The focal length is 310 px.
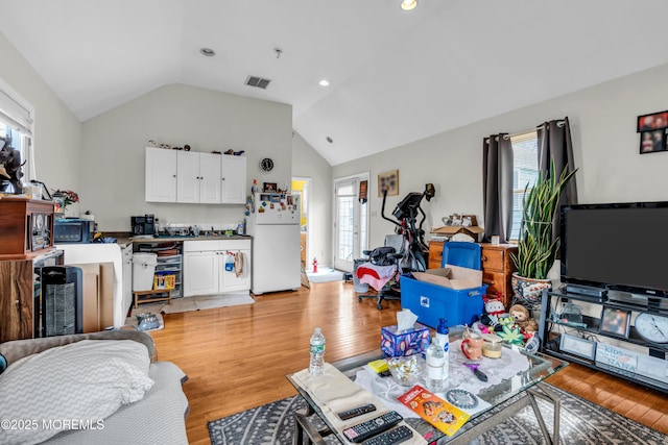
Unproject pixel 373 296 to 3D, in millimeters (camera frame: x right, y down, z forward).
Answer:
(531, 1006, 4211)

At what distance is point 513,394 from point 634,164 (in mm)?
2411

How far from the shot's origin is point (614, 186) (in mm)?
2654

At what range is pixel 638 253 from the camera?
7.56ft

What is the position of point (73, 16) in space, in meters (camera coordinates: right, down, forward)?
(-1.84, -1.46, 2.19)

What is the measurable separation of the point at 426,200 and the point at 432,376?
11.3ft

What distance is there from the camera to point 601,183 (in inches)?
107

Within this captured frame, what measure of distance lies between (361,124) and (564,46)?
2.89 m

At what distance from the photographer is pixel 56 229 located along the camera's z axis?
2.56m

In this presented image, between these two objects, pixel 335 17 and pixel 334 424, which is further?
pixel 335 17

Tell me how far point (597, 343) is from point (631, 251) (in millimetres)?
742

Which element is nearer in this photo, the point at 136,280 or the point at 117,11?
the point at 117,11

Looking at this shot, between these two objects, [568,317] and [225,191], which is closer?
[568,317]

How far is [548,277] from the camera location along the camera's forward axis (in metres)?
3.09

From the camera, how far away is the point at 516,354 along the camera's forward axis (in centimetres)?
172

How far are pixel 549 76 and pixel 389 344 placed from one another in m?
2.96

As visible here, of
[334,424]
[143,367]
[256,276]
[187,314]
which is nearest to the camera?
[334,424]

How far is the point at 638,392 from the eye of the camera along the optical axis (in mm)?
2115

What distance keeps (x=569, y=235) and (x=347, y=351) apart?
7.11 ft

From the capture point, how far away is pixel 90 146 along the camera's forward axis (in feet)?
13.5

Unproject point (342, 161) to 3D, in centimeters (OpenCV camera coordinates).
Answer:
(18, -127, 642)

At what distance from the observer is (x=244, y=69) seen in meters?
3.99

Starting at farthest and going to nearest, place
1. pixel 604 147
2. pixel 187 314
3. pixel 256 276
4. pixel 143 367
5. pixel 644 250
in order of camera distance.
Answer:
pixel 256 276 → pixel 187 314 → pixel 604 147 → pixel 644 250 → pixel 143 367
